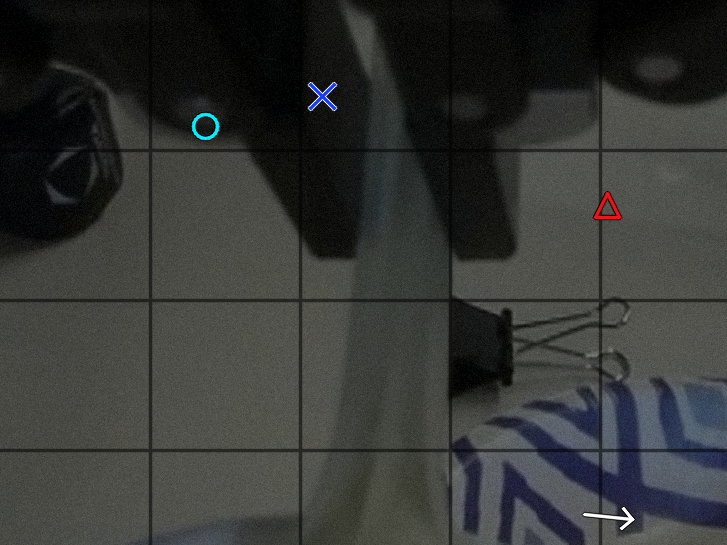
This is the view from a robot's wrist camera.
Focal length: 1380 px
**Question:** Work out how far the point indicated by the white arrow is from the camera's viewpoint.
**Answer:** ~13.6 in.

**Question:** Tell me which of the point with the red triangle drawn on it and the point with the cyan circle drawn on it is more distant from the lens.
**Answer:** The point with the red triangle drawn on it.

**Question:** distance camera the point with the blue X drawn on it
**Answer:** ~5.8 in.

